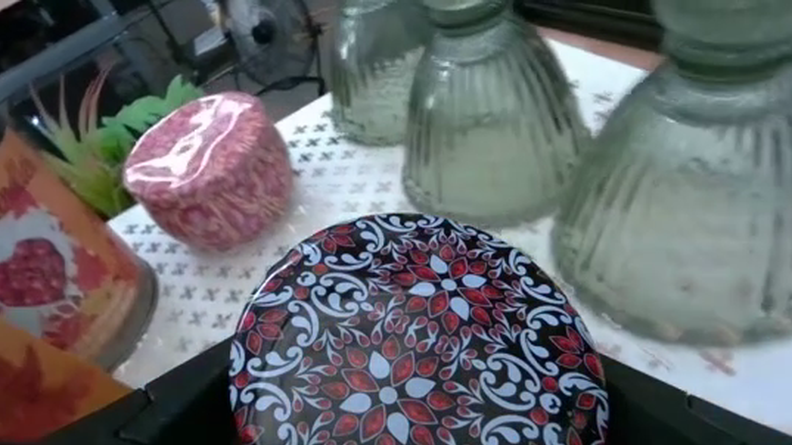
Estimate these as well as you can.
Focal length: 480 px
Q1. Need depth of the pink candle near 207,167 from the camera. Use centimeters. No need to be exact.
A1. about 17 cm

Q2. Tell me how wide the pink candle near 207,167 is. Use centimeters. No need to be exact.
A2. about 6 cm

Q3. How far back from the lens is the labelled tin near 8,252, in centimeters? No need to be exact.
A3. about 14 cm

